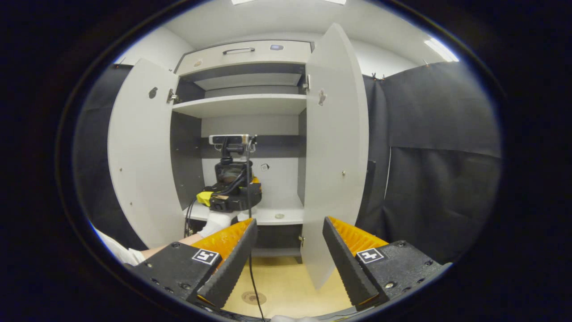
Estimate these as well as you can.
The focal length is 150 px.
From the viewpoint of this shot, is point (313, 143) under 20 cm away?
No

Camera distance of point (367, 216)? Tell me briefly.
102.3 cm, roughly.

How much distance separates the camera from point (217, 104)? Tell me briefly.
42.2 cm from the camera.

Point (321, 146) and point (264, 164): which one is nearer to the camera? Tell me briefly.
I'd say point (321, 146).

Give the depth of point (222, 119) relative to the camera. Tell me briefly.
The depth is 62.3 cm.

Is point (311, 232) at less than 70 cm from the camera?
Yes

